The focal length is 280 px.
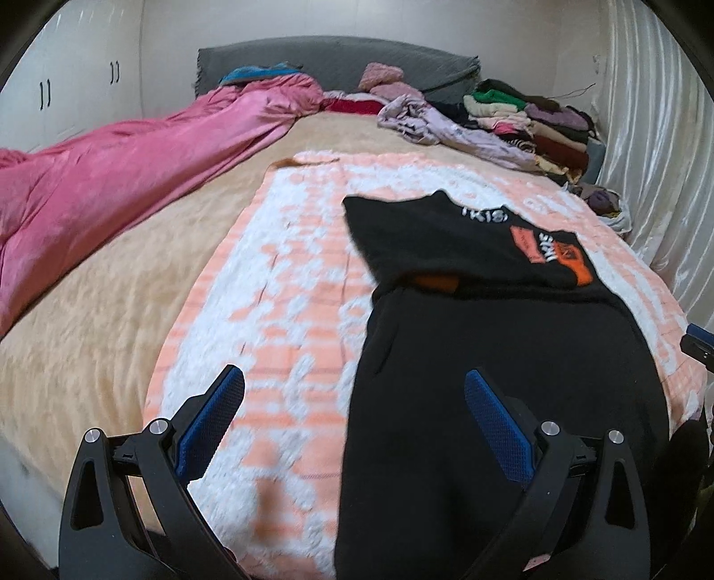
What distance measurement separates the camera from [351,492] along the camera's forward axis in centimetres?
12.6

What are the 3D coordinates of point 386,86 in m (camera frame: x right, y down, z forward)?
(0.199, -1.317, 1.373)

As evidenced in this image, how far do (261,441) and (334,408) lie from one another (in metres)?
0.055

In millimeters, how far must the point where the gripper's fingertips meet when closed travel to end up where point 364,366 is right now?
50

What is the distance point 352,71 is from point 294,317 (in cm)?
200.8

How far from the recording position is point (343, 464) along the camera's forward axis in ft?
0.456

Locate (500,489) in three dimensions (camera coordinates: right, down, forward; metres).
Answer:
(0.095, 0.127, 0.126)

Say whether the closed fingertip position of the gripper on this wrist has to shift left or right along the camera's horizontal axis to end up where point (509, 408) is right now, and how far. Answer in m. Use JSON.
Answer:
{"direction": "right", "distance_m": 0.053}

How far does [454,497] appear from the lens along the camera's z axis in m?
0.125

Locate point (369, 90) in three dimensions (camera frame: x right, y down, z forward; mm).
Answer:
(94, -1332, 1439)

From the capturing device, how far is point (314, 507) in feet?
0.419

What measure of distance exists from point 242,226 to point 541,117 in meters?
2.006

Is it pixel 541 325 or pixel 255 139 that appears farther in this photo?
pixel 255 139

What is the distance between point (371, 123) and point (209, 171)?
888 mm

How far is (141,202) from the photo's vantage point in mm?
355

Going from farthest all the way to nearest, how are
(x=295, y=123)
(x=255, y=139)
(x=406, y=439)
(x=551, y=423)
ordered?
(x=295, y=123)
(x=255, y=139)
(x=406, y=439)
(x=551, y=423)

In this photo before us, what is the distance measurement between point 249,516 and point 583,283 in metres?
0.445

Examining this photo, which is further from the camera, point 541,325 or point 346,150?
point 346,150

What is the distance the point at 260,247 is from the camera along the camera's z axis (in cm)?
29.9

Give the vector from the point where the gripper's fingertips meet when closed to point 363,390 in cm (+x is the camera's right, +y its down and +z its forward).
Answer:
(0.6, 2.6, 3.7)

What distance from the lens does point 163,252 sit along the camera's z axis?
29.1 centimetres

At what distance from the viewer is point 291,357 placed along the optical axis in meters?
0.197

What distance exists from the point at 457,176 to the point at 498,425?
60.7cm

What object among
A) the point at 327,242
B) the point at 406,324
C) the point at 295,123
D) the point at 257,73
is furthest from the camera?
the point at 257,73

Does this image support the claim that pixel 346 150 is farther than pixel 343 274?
Yes

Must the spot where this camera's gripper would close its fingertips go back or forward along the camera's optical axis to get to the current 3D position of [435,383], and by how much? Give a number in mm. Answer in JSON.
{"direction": "forward", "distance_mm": 44}

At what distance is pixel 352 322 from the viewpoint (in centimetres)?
23.0
